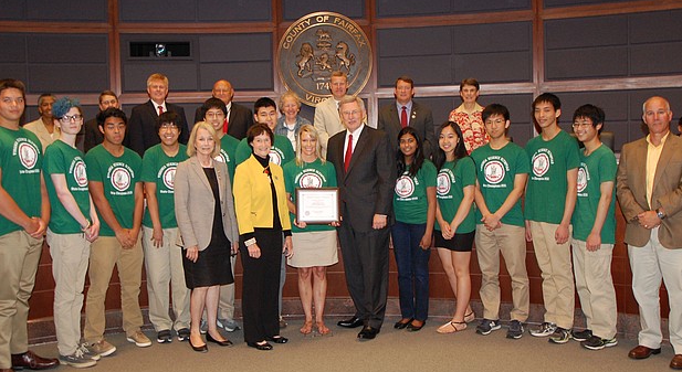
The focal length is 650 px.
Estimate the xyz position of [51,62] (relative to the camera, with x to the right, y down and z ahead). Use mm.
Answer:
(-3615, -1545, 8153)

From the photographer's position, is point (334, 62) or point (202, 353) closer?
point (202, 353)

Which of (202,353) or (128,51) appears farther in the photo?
(128,51)

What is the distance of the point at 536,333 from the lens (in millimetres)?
5055

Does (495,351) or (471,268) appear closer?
(495,351)

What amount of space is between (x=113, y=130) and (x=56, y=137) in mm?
1068

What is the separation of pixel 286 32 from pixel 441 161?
371 cm

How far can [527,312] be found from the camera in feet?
17.0

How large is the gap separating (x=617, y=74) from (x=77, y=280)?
650 cm

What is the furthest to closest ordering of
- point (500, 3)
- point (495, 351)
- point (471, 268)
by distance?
1. point (500, 3)
2. point (471, 268)
3. point (495, 351)

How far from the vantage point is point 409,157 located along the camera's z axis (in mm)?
5293

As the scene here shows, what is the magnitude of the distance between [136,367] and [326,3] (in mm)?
5471

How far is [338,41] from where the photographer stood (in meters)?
8.31

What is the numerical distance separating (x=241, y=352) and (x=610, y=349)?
8.73 ft

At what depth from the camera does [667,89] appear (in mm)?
7766

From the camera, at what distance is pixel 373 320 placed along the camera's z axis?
5149 millimetres

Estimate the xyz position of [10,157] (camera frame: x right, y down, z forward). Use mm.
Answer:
(-2070, -180, 4084)

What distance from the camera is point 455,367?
14.1 feet

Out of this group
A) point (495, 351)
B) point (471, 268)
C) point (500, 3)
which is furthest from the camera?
point (500, 3)

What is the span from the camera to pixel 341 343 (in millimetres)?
4954

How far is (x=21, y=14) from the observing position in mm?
8007

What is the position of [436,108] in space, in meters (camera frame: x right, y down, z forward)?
(1.22, -0.99, 8.42)

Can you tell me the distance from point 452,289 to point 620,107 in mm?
3821
